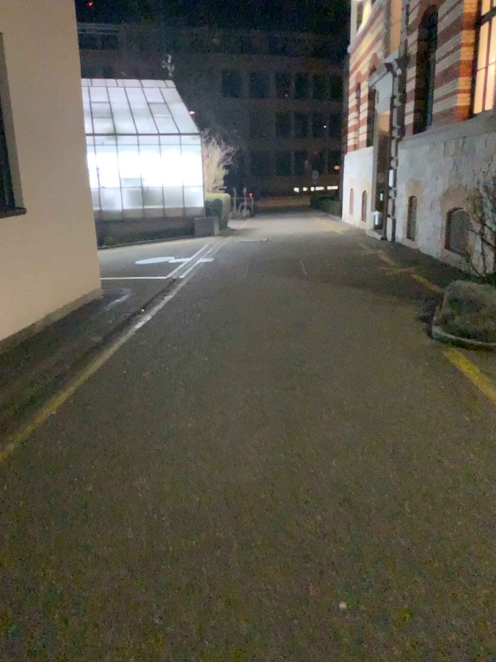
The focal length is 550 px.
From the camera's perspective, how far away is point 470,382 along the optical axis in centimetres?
414

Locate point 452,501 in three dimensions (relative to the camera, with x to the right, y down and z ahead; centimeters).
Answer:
(99, 86, 263)

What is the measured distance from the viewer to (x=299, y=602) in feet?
6.70

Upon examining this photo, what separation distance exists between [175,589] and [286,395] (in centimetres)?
210

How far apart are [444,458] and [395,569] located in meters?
1.03

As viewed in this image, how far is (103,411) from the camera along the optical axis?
13.0ft

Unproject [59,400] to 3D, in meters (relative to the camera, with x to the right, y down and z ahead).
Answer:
(-1.44, 0.59, 4.20)

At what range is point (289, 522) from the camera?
2.53 metres

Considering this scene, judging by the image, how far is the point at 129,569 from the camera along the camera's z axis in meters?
2.26

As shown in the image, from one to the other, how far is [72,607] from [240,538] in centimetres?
74

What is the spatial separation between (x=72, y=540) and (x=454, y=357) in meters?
3.47

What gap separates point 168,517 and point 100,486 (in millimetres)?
515

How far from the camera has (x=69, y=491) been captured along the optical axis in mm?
2895

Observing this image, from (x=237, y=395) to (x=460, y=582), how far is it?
227cm

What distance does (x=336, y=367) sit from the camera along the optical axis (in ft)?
15.2

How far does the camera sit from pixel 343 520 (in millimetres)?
2533

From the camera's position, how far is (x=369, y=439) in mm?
3320

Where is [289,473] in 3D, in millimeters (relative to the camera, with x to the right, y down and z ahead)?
(231, 813, 2973)
